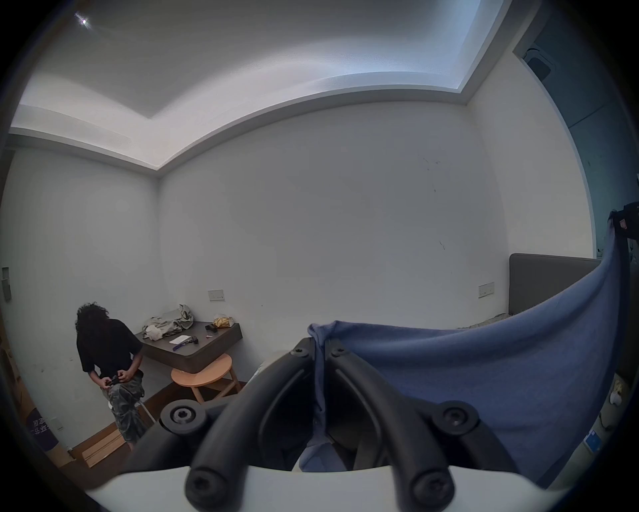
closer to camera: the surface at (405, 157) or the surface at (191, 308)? the surface at (405, 157)
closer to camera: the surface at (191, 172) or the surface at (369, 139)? the surface at (369, 139)
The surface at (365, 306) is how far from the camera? about 1.25 m
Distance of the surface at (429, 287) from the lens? about 1.17 m
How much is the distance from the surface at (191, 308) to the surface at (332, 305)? about 1.36 m
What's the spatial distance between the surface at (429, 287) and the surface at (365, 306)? about 0.47 m
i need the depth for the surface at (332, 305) about 1.28 m
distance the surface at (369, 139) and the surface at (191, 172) about 1.65 m
